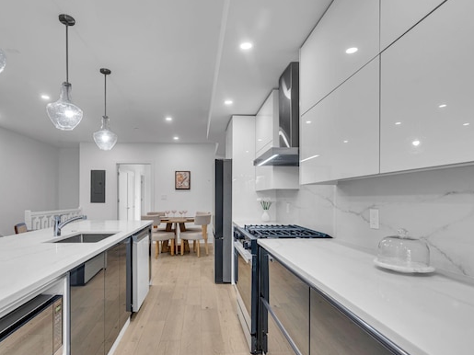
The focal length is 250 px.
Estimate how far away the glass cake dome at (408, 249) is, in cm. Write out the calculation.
Edges: (374, 258), (430, 258)
Real span ≈ 22.6 cm
Span in the image = 430 − 374 = 56 px
Distance = focal length × real span ÷ span in the image = 250 × 22.6 ÷ 56 = 100.9 cm
